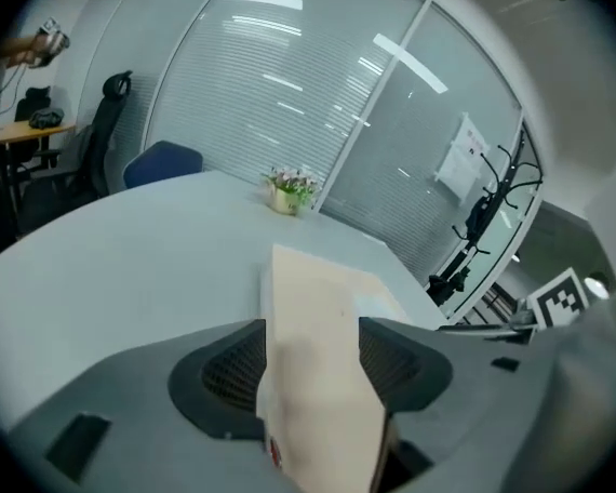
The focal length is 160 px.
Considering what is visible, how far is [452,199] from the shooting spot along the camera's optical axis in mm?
786

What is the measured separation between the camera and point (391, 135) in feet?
2.10

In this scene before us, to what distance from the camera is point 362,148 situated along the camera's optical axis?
67.8 centimetres

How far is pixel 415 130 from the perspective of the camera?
61.5 cm

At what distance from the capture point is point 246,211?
46.6 centimetres

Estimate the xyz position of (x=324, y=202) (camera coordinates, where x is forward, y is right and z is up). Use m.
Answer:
(0.814, 0.086, 0.226)

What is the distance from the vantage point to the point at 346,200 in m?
0.81

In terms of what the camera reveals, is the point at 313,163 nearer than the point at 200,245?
No

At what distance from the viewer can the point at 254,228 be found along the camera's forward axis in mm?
403

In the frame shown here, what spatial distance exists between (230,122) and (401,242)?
115.3 centimetres

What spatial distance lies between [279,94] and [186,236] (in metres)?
0.72

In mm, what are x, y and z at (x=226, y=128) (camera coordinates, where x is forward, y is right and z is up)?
(611, -390, 552)

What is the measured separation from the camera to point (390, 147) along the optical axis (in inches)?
26.31

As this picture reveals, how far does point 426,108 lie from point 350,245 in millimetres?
831

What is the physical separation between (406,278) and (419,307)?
165 mm

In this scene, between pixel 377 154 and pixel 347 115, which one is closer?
pixel 347 115

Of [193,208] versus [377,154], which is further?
[377,154]

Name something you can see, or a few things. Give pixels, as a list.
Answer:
- blinds (257, 78)
